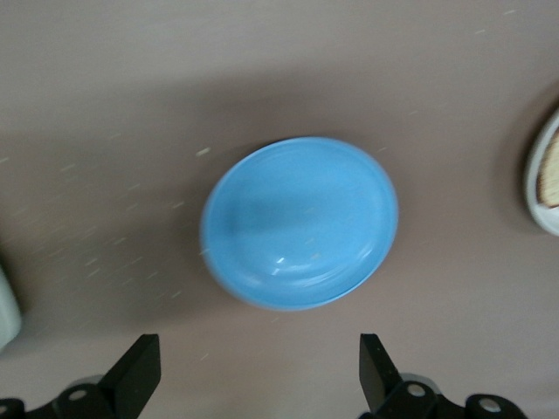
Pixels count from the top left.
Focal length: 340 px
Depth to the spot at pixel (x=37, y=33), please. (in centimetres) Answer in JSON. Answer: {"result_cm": 26.5}
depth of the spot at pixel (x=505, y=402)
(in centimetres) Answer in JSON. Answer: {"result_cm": 9.4}
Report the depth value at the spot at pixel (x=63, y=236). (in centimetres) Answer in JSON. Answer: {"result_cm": 34.1}
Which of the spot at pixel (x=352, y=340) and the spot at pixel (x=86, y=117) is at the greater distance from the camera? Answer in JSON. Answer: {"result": "spot at pixel (x=352, y=340)"}
